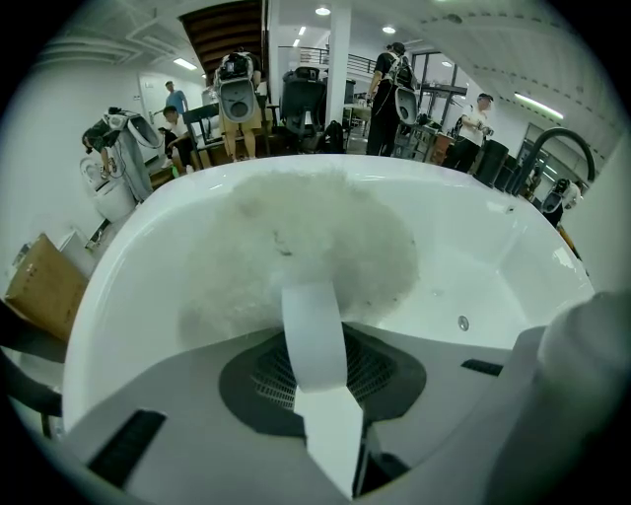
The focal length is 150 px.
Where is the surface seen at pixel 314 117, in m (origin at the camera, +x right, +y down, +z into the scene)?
(-0.029, -1.632, 1.424)

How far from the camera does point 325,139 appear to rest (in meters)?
1.910

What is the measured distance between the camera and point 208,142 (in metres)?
1.477

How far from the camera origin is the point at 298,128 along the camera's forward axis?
1405mm

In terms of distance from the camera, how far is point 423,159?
2591 mm

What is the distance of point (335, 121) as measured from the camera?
5.951 ft

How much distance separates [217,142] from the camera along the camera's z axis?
1.444m

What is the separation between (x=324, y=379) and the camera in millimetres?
72

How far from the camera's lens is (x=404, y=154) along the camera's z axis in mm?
2176

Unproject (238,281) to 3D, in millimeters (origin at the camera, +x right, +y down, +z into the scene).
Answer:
(-43, 15, 76)

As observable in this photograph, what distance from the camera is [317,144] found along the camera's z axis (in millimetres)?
2054
